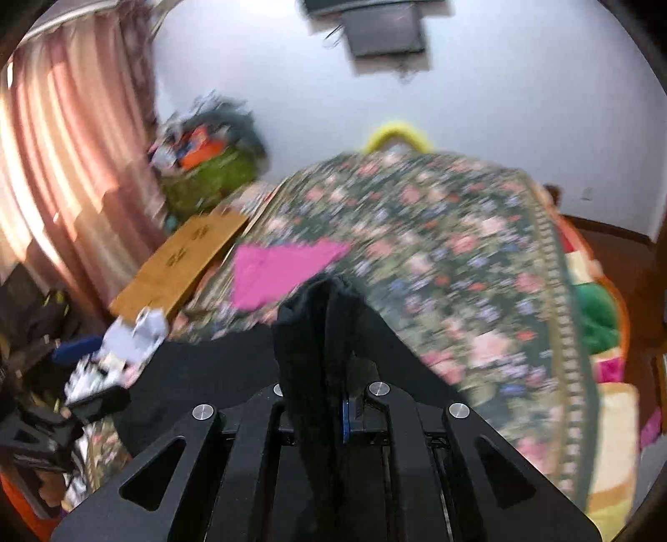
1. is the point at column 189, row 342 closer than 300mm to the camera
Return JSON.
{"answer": false}
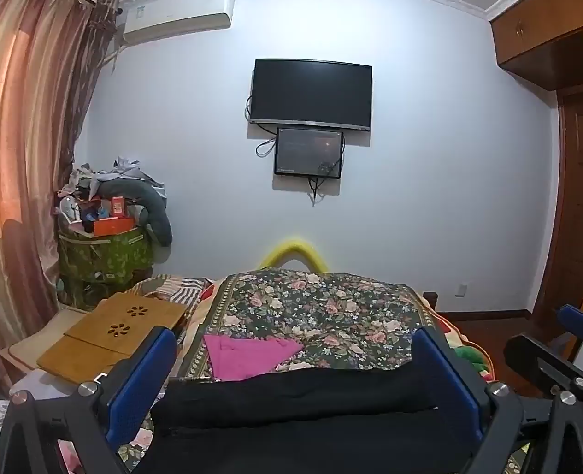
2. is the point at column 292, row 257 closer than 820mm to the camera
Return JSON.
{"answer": false}
